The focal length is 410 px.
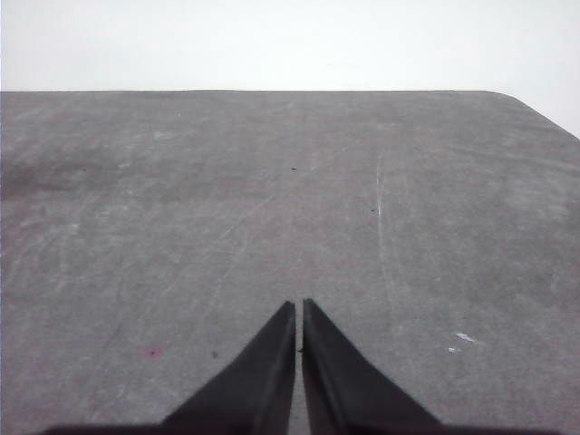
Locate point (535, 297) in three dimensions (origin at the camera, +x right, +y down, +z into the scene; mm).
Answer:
(167, 57, 290)

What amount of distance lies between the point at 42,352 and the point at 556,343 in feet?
1.032

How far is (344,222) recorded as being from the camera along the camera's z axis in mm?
367

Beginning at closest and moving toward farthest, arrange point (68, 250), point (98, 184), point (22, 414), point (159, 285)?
point (22, 414) → point (159, 285) → point (68, 250) → point (98, 184)

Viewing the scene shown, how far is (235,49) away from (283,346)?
0.640 metres

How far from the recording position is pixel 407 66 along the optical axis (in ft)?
2.232

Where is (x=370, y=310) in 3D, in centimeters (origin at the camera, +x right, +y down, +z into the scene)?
(4.9, 6.4, 27.9)

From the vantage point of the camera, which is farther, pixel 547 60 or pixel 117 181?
pixel 547 60

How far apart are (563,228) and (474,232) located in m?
0.081

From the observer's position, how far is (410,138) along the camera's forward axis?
527 millimetres

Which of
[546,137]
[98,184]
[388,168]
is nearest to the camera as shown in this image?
[98,184]

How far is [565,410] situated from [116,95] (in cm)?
68.3

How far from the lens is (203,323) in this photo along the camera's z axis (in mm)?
267

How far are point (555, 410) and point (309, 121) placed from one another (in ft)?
1.456

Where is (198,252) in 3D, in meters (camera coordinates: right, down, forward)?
(-0.079, 0.029, 0.329)

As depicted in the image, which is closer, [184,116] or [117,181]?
[117,181]

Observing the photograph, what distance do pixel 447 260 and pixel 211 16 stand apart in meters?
0.519

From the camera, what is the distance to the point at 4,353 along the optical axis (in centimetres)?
24.5

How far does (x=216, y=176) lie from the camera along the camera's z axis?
0.436 meters

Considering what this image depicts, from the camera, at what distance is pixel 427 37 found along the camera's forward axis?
0.657 m

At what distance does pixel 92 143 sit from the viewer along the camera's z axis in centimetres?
49.9

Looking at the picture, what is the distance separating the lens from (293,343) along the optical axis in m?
0.100

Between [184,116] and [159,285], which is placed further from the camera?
[184,116]
